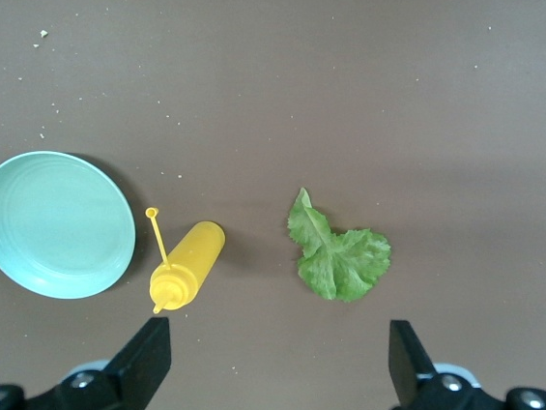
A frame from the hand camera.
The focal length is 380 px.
Which way should I push the leaf to get it farther from the yellow plastic squeeze bottle seen at (x=177, y=279): right or left, from the camera's view? right
Of the leaf or the yellow plastic squeeze bottle seen at (x=177, y=279), which would a left-moving sweep hit last? the yellow plastic squeeze bottle
